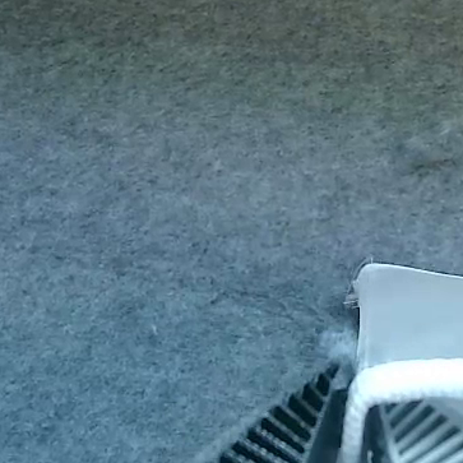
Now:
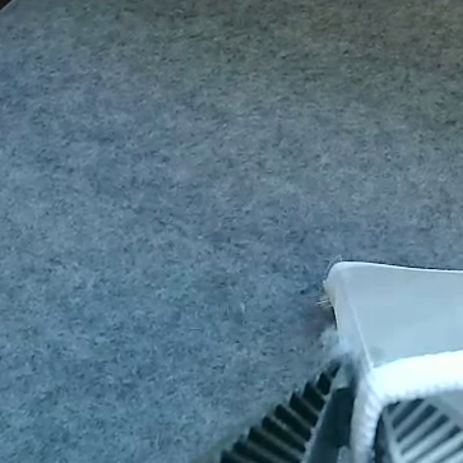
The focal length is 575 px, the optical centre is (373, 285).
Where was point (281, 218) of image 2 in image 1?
[181, 233]
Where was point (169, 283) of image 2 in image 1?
[74, 318]
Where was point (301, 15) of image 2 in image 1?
[173, 25]
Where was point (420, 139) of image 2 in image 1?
[309, 131]
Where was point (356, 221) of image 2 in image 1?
[257, 222]
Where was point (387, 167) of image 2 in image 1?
[280, 164]
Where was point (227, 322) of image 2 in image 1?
[141, 346]
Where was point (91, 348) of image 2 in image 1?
[3, 399]
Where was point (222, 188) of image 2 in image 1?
[116, 212]
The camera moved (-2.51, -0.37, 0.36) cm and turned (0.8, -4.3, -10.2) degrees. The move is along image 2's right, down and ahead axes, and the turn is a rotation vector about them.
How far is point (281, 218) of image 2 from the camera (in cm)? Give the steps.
Match in image 1: (181, 233)
Lens distortion: small
Without the rotation = (181, 233) rotated by (-0.8, 4.3, 10.2) degrees = (239, 213)
Parallax in x = 239 − 281 = -42 px
Pixels from centre = 239 − 373 = -134 px
Depth = (focal length × move right − pixels from centre × move ahead) ÷ parallax = (575 × (-2.51) − (-134) × 0.36) ÷ (-42) = (-1443.25 − (-48.24)) ÷ (-42) = -1395.01 ÷ (-42) = 33.2 cm
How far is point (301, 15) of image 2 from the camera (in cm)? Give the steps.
Match in image 1: (173, 25)
Lens distortion: small
Without the rotation = (173, 25) rotated by (-0.8, 4.3, 10.2) degrees = (268, 13)
Parallax in x = 268 − 301 = -33 px
Pixels from centre = 268 − 373 = -105 px
Depth = (focal length × move right − pixels from centre × move ahead) ÷ parallax = (575 × (-2.51) − (-105) × 0.36) ÷ (-33) = (-1443.25 − (-37.8)) ÷ (-33) = -1405.45 ÷ (-33) = 42.6 cm
